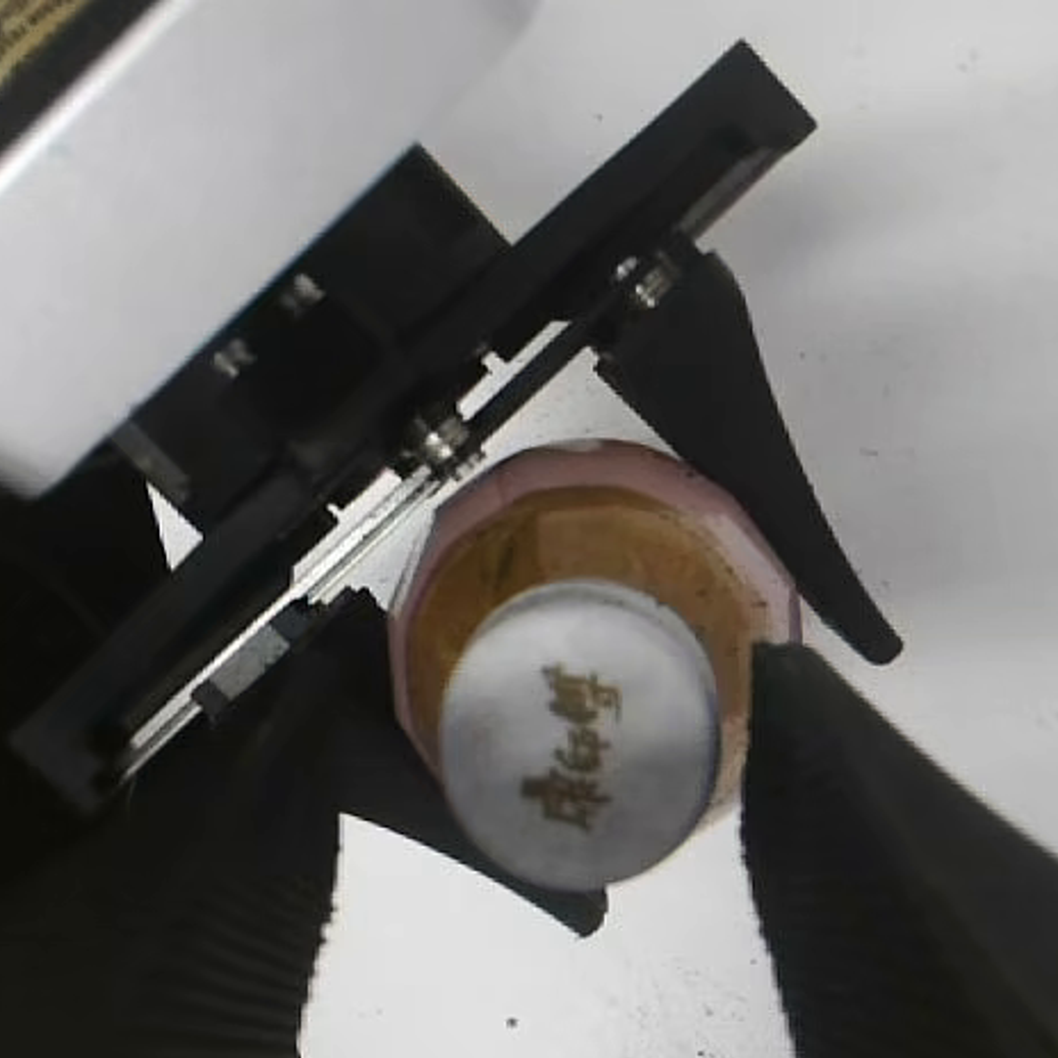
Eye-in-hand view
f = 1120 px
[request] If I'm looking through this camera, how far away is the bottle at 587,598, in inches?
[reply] I'd say 4.6 inches.
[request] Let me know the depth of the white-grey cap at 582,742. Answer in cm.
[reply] 11.4 centimeters.
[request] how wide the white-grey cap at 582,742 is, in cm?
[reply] Probably around 2.8 centimeters.
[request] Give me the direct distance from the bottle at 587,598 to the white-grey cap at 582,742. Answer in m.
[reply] Best guess: 0.015 meters.
